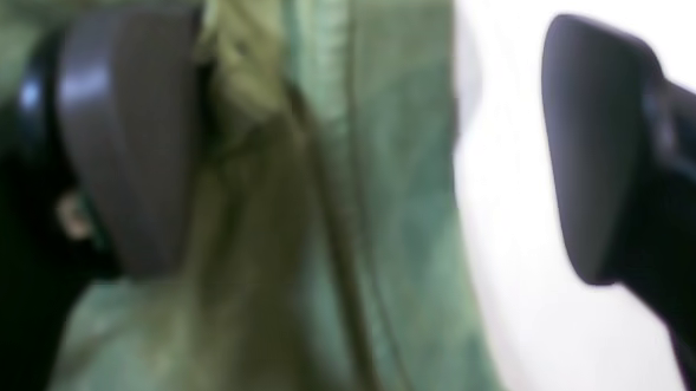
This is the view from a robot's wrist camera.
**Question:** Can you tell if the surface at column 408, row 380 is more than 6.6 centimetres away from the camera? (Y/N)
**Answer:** Y

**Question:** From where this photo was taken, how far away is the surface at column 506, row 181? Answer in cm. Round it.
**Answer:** 12

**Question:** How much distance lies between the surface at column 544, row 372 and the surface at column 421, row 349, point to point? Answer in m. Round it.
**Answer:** 0.04

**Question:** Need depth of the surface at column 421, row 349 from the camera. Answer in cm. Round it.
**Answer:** 12

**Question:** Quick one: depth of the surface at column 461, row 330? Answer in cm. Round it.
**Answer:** 12

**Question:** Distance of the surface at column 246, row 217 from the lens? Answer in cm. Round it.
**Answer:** 11

